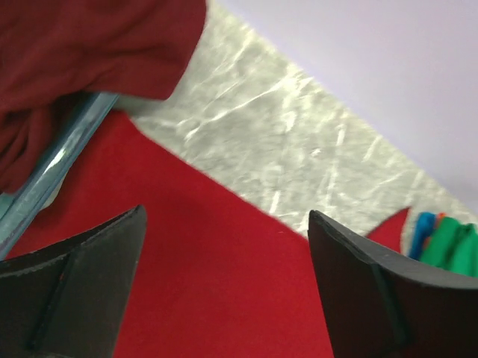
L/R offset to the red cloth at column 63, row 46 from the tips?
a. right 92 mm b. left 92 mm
b
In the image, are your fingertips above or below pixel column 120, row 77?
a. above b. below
b
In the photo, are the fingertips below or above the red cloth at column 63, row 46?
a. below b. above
a
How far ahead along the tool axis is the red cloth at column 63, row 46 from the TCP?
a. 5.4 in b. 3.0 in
b
